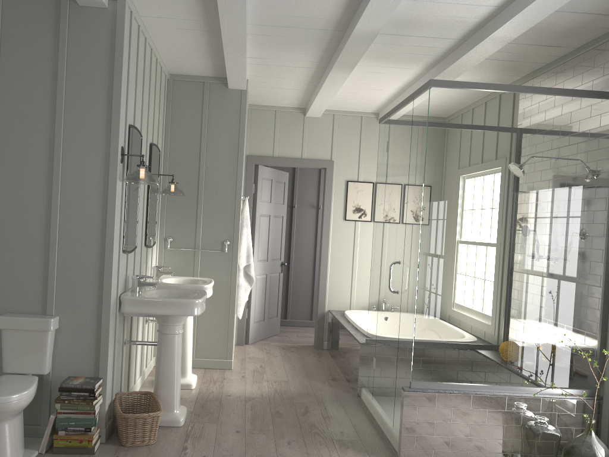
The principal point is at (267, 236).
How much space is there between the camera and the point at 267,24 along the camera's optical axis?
359 cm

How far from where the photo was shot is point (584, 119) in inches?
128

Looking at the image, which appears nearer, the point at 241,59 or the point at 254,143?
the point at 241,59

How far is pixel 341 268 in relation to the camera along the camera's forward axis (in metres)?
6.13

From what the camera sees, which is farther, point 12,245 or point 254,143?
point 254,143

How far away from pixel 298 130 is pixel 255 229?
4.10 feet

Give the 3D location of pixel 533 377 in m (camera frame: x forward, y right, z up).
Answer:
(3.29, 1.67, -0.88)

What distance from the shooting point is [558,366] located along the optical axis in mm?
3298

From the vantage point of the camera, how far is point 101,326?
3.25m

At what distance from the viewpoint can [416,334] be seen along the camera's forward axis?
10.7ft

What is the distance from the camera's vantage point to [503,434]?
325 centimetres

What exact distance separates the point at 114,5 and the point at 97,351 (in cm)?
213

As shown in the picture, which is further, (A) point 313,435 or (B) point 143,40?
(B) point 143,40

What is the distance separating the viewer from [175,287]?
13.9ft

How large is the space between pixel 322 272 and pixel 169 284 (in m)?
2.35

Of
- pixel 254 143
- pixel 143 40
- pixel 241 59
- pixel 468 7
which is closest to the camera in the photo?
pixel 468 7

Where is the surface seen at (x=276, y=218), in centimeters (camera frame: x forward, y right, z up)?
(659, 11, 23)

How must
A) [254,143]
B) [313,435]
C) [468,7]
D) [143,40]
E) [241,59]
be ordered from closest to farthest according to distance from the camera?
[468,7]
[313,435]
[143,40]
[241,59]
[254,143]

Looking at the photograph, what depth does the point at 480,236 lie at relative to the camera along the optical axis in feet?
10.7

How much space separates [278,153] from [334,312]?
1.94 m

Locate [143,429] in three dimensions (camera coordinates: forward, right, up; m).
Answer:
(3.25, -0.77, -1.19)

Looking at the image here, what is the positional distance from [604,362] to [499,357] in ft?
2.13

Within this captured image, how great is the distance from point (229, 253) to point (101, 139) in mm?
2074
